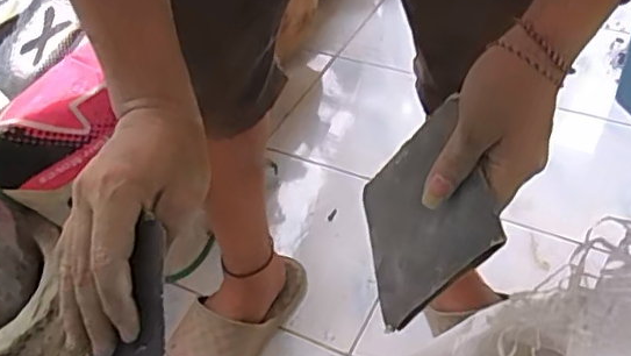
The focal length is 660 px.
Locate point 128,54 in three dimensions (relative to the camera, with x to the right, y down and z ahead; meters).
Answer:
(-0.113, -0.075, 0.396)

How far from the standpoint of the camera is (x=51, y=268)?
0.728 meters

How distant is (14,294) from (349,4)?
1.015 metres

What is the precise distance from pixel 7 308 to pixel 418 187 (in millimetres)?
501

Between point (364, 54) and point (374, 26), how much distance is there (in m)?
0.076

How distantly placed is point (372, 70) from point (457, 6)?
27.23 inches

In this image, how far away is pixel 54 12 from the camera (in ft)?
3.212

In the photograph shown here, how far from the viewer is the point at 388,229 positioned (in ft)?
1.548

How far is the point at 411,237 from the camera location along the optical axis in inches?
17.44

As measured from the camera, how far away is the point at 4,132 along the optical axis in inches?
29.26

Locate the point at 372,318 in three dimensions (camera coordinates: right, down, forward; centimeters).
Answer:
(7.3, 17.9, 84.1)

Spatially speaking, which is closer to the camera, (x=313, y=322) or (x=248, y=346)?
(x=248, y=346)

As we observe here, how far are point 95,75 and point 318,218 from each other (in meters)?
0.395

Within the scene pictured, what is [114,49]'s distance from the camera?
0.392 meters

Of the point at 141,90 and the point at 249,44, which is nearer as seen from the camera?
the point at 141,90

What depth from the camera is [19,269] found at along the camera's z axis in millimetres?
743

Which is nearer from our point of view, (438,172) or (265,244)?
(438,172)

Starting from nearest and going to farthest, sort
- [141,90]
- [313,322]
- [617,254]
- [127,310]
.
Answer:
1. [617,254]
2. [127,310]
3. [141,90]
4. [313,322]

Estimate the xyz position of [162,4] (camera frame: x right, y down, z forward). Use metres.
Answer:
(-0.095, -0.107, 0.405)

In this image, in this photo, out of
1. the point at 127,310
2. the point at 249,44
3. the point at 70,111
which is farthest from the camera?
the point at 70,111

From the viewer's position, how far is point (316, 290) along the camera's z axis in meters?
0.916

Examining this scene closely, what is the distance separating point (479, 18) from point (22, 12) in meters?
0.738

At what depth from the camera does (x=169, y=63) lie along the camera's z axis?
1.345ft
